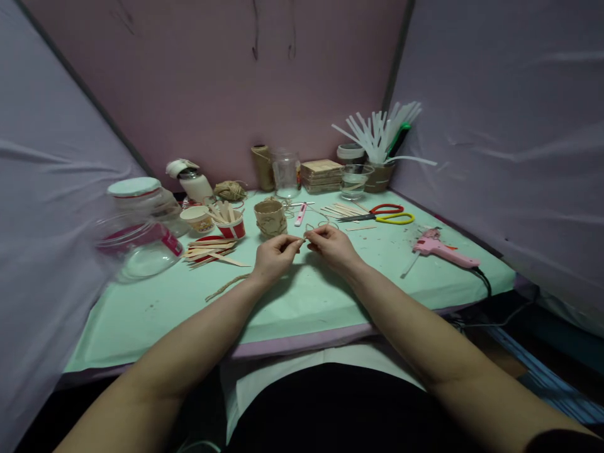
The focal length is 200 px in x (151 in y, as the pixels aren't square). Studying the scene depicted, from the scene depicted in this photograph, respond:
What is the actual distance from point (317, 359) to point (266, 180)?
24.63 inches

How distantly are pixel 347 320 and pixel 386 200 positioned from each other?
471 millimetres

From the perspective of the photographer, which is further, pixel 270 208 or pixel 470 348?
pixel 270 208

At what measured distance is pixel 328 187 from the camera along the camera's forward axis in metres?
0.688

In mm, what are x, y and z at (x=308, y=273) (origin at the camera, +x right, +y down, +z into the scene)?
(13, 126, 402)

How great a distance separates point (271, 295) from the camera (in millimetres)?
355

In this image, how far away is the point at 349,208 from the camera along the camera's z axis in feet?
1.945

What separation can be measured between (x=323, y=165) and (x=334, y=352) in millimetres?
625

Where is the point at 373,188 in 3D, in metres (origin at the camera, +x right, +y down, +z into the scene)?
(0.233, -0.164, 0.668)

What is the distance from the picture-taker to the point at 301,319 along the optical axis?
0.325 m

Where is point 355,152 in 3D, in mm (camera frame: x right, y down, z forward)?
(168, -310, 641)

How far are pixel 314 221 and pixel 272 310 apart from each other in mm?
305

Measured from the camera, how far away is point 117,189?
1.259 ft

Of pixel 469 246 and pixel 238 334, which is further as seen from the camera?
pixel 469 246

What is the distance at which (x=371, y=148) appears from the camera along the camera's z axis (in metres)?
0.598

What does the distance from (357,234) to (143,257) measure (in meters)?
0.526

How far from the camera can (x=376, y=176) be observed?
63.8 centimetres

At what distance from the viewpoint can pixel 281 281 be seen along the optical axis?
1.252 feet

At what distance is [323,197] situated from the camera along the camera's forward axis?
2.174 ft

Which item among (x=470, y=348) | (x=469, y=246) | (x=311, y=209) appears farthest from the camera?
(x=311, y=209)

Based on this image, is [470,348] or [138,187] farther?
[138,187]

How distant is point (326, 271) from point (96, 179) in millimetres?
559

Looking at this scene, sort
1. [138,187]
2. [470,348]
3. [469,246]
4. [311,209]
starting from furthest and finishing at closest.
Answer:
[311,209], [469,246], [138,187], [470,348]
